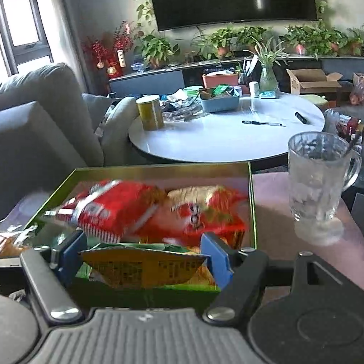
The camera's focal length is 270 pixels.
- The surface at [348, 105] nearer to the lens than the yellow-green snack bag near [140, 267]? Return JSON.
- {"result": false}
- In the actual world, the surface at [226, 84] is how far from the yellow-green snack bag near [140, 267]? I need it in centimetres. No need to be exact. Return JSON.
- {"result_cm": 118}
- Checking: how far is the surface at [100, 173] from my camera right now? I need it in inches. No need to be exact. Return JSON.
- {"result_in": 16}
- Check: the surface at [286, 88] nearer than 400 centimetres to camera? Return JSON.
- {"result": true}
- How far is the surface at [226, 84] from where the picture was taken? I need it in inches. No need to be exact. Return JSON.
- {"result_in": 46}
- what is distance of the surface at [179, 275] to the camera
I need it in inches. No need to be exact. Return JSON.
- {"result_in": 5}
